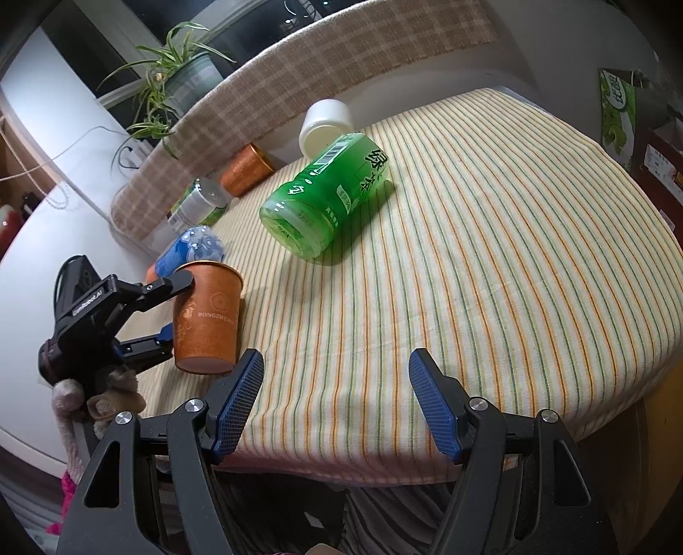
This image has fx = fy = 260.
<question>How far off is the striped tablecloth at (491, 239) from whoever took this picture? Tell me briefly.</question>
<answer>Roughly 15 cm from the viewpoint.</answer>
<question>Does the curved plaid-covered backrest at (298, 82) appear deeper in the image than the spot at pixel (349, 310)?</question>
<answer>yes</answer>
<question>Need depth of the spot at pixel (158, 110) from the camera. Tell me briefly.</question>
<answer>The spot at pixel (158, 110) sits about 31 cm away.</answer>
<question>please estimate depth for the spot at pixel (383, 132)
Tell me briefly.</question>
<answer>It's about 31 cm away.</answer>
